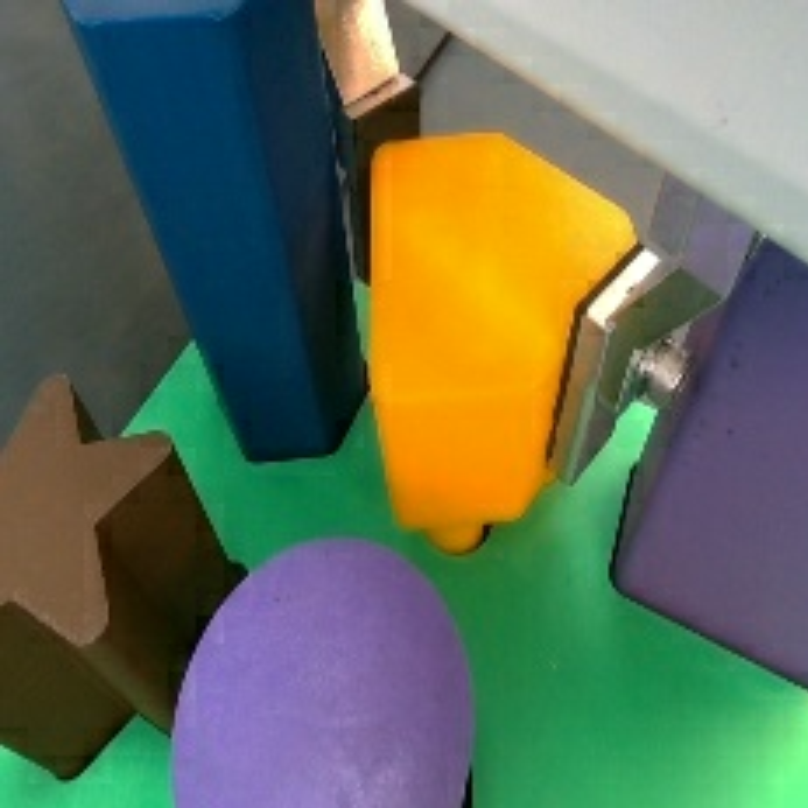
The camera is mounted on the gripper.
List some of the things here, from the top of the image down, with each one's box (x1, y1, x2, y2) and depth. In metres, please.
- blue block: [63, 0, 367, 462]; 0.103 m
- brown star block: [0, 378, 241, 780]; 0.109 m

